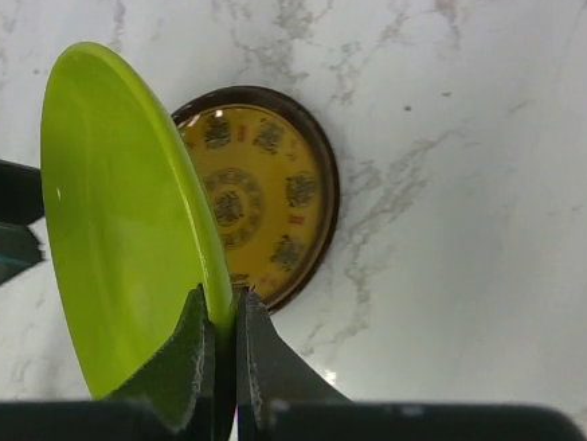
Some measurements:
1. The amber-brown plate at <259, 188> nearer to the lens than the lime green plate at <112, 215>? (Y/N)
N
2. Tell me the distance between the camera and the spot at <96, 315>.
8.7 inches
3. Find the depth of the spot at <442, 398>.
11.5 inches
